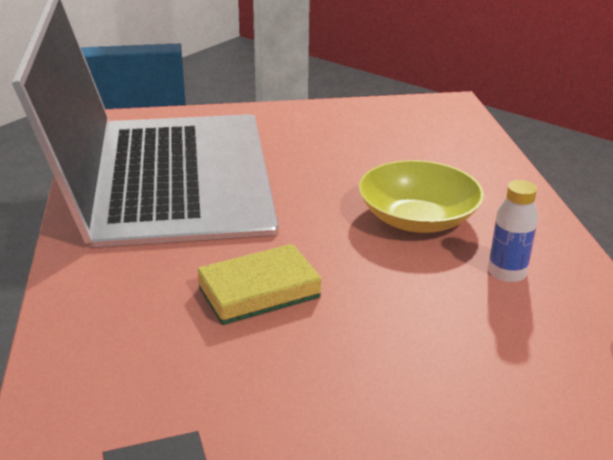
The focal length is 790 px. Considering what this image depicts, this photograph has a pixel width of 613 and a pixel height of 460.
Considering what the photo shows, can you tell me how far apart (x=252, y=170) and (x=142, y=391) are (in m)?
0.414

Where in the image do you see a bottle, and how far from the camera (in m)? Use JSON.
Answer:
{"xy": [514, 233], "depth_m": 0.842}

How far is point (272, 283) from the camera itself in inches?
32.34

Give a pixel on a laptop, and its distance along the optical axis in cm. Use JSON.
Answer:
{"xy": [138, 158], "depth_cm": 108.6}

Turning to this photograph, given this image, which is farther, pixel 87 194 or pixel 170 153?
pixel 170 153

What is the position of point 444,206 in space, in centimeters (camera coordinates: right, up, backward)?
(17.3, 2.9, -100.2)

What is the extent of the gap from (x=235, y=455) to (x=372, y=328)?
21.1 centimetres

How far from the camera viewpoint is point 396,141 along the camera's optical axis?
3.831 ft

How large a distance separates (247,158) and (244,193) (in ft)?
0.312

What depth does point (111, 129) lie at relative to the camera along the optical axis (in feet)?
3.824

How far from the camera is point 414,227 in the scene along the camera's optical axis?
0.920 meters

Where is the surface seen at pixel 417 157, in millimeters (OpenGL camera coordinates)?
(158, 103, -1127)

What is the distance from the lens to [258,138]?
1.143 metres

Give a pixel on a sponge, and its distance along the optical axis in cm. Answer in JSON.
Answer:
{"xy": [258, 283], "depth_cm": 82.1}

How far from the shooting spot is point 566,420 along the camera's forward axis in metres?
0.700

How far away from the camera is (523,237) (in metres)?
0.845

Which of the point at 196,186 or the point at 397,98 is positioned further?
the point at 397,98

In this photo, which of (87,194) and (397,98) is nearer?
(87,194)

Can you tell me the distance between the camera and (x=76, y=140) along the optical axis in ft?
3.162

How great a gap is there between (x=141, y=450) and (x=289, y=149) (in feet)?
1.956
